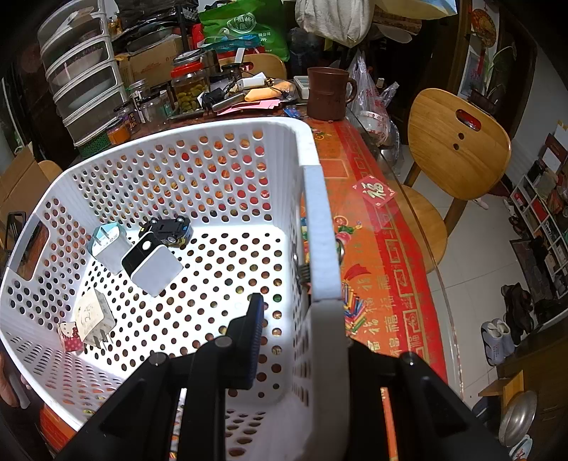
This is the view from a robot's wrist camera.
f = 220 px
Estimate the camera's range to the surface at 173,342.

16.6 centimeters

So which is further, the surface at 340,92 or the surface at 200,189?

the surface at 340,92

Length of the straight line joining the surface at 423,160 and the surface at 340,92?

51.7 centimeters

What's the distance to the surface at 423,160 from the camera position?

65.9 centimeters

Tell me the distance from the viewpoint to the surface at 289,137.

14.2 centimeters

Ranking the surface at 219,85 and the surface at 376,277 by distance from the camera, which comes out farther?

the surface at 219,85

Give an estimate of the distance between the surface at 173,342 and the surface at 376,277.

20.8 centimeters

